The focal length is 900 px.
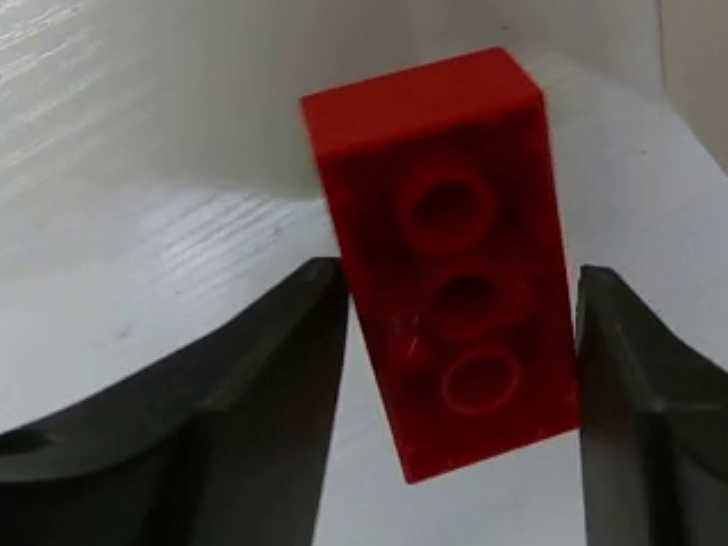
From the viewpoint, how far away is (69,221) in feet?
0.525

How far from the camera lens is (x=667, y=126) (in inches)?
6.71

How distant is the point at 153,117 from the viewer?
5.98 inches

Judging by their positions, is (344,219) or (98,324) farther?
(98,324)

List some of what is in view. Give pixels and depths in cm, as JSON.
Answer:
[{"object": "red brick", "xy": [451, 290], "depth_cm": 13.5}]

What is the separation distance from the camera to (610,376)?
0.306 feet

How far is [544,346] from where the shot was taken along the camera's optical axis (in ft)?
0.459

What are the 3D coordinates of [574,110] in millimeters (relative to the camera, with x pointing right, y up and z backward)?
(40, 31, -165)

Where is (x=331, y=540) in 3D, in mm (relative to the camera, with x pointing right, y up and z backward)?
(-7, -62, -218)

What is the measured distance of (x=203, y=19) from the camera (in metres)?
0.144

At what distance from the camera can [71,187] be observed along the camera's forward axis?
15.7 cm

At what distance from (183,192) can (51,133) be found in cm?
2.3

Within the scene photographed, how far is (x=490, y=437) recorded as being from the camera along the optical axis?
0.148 meters

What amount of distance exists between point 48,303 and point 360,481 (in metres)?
0.080

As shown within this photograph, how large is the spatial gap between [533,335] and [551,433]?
0.021 meters

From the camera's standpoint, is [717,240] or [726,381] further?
[717,240]

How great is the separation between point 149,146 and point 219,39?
2.2 cm

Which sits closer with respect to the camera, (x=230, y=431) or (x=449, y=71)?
(x=230, y=431)
